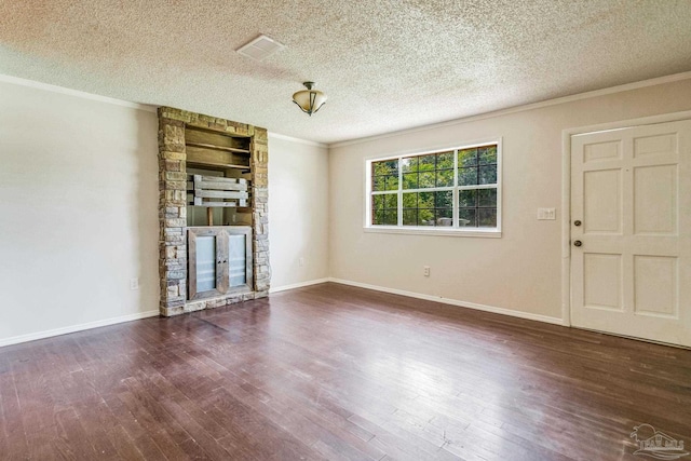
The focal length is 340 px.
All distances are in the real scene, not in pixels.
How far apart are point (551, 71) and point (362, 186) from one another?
10.5ft

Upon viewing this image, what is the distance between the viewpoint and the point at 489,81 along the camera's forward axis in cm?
325

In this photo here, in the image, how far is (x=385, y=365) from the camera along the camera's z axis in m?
2.74

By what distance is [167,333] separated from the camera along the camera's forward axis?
352 cm

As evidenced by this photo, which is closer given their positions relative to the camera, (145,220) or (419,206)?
(145,220)

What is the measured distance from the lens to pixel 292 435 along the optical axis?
187cm

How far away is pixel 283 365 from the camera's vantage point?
2.75 m

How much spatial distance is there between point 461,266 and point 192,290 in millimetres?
3534

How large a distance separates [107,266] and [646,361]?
5.32 meters

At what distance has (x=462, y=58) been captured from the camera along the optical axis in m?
2.79

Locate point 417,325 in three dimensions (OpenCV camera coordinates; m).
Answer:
(0.80, 1.06, 3.73)

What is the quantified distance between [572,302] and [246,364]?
3.42 metres

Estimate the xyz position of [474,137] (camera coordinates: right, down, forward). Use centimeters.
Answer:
(169, -122, 440)

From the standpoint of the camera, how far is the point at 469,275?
14.6ft

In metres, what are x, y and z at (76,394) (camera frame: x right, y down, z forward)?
(-1.85, 1.13, 2.31)

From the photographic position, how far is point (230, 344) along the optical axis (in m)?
3.18

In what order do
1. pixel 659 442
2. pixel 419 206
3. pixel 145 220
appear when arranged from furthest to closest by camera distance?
pixel 419 206 → pixel 145 220 → pixel 659 442

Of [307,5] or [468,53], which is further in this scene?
[468,53]

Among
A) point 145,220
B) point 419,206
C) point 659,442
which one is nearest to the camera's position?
point 659,442

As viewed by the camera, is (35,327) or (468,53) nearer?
(468,53)

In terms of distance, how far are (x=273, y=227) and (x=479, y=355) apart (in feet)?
11.8

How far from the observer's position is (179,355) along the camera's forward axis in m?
2.94

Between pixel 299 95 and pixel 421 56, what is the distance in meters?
1.15
